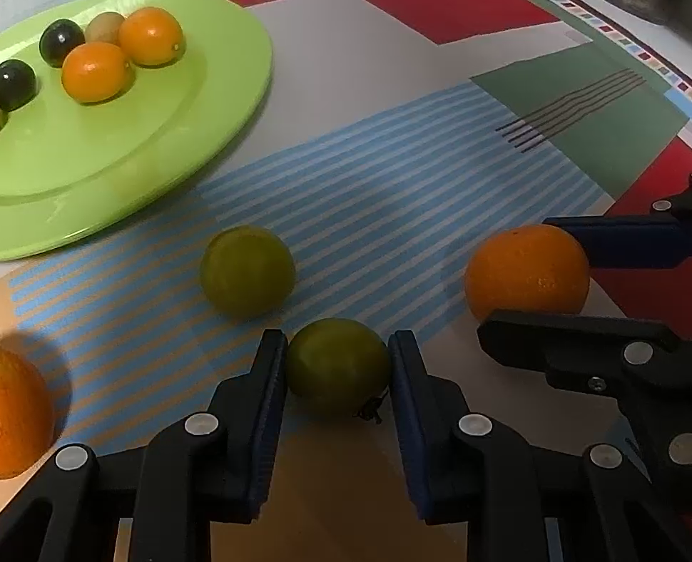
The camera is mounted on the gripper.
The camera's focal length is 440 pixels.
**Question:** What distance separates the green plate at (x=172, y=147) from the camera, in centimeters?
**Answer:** Estimated at 15.6 centimeters.

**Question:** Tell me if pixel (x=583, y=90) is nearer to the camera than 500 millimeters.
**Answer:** Yep.

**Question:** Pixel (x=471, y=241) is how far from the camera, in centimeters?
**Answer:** Roughly 16.5 centimeters from the viewpoint.

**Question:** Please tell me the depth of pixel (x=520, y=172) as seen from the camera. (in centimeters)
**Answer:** It's roughly 19.0 centimeters from the lens.

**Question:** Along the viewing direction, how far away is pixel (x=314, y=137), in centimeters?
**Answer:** I'd say 18.6 centimeters.

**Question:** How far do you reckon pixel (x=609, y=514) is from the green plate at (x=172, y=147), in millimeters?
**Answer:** Around 175 millimeters.

